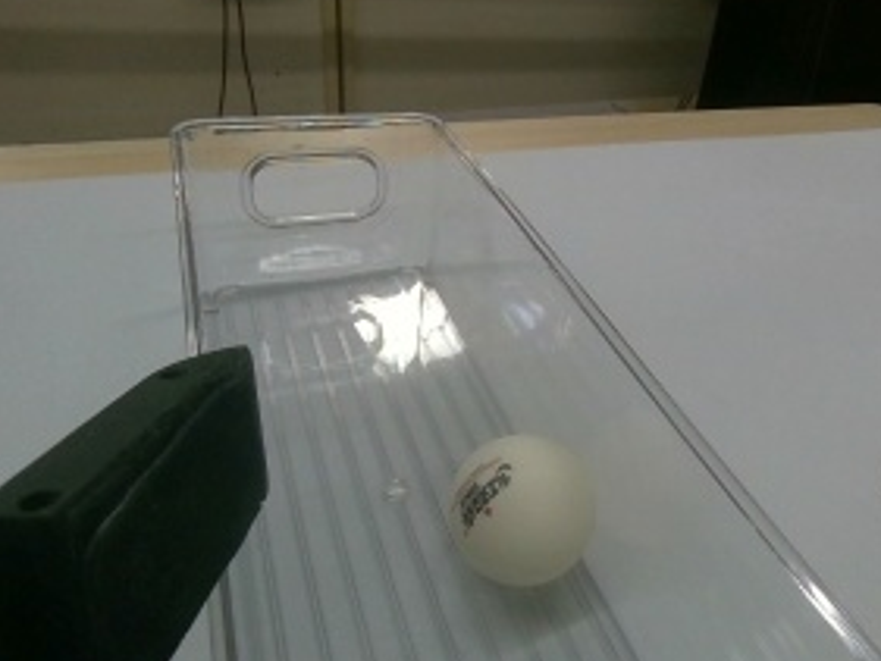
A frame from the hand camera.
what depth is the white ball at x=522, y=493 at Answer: 17.4 cm
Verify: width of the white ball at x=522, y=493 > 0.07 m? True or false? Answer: False
